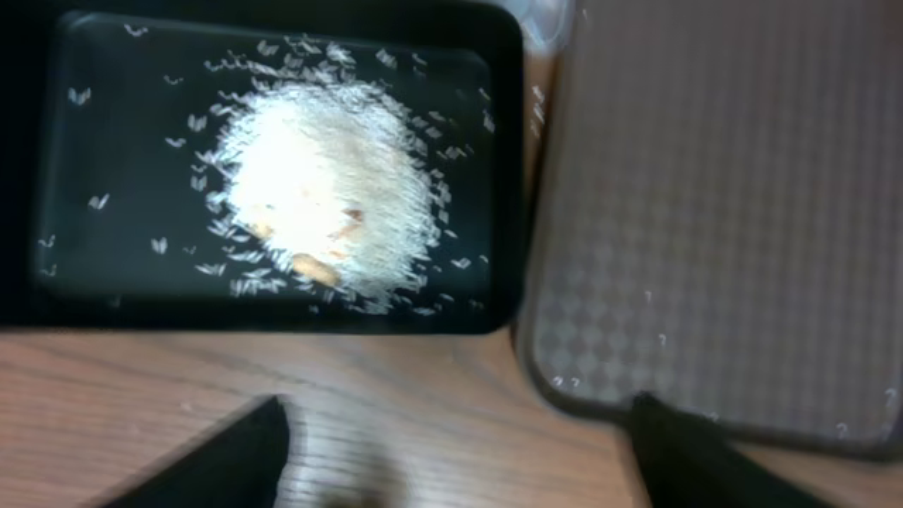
**What's the remaining forward stroke to the black tray @ (95, 281)?**
Roughly 142 millimetres.

**For alignment with the black tray @ (95, 281), what lateral step should the arm take?**
Left by 194 millimetres.

